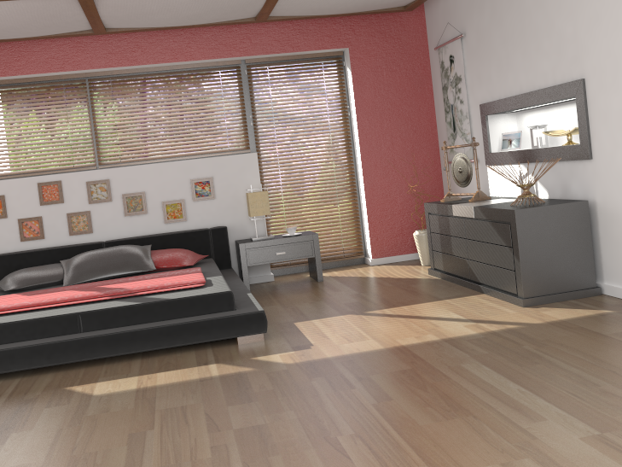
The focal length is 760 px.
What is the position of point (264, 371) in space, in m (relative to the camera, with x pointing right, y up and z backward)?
(-0.24, -0.70, -3.90)

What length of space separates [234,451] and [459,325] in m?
1.97

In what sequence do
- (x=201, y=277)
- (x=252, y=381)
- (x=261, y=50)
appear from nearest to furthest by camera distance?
1. (x=252, y=381)
2. (x=201, y=277)
3. (x=261, y=50)

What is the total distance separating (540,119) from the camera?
19.2ft

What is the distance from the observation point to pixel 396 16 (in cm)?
722

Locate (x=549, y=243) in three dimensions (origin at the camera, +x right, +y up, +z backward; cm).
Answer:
(149, -6, -473)

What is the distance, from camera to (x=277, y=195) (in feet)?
24.0

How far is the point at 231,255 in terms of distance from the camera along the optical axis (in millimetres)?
6975

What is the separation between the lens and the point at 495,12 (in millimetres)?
5792

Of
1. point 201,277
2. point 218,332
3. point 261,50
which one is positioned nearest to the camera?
point 218,332

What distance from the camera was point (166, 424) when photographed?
3239 mm

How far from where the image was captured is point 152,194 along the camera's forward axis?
6808 millimetres

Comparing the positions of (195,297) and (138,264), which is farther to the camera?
(138,264)

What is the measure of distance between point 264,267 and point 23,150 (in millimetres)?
2444

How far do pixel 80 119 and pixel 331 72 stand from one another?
241 centimetres

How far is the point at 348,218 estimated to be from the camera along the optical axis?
7.45 metres

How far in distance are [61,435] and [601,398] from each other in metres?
2.21

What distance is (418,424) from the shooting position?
9.49 feet

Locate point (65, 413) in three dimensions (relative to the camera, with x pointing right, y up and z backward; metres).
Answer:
(-1.15, -0.84, -3.57)

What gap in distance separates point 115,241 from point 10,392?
8.62ft

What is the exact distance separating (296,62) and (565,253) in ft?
11.5
